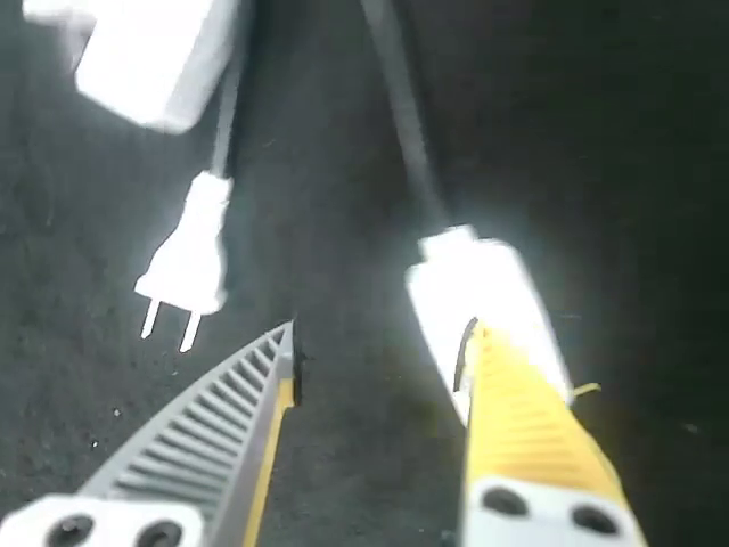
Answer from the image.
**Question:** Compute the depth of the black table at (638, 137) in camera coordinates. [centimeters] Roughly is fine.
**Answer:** 15 cm

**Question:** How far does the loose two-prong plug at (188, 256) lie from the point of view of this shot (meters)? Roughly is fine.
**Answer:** 0.16 m

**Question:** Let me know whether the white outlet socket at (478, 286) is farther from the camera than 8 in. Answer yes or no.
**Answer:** No

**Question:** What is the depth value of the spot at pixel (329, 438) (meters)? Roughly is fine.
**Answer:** 0.17 m

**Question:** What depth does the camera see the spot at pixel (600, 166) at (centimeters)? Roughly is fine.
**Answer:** 15 cm

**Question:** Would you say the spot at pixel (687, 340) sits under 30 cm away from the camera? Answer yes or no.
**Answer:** Yes

